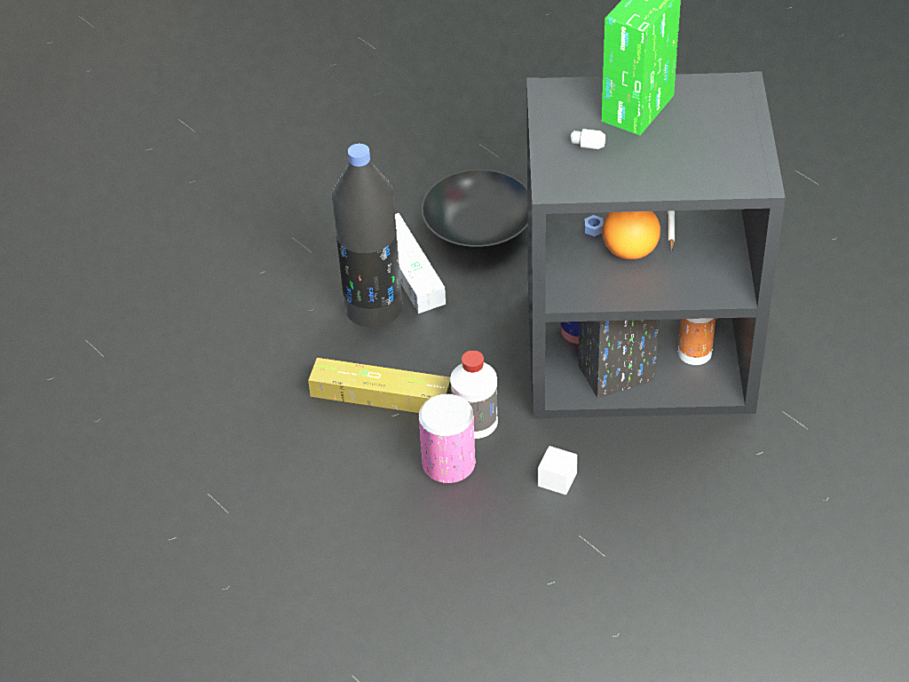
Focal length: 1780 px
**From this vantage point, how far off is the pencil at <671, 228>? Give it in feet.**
Depth: 8.1 ft.

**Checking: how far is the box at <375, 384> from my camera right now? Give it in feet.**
That's 8.4 ft.

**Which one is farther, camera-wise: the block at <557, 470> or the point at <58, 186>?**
Looks like the point at <58, 186>.

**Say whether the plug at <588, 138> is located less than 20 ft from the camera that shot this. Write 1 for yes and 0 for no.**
1

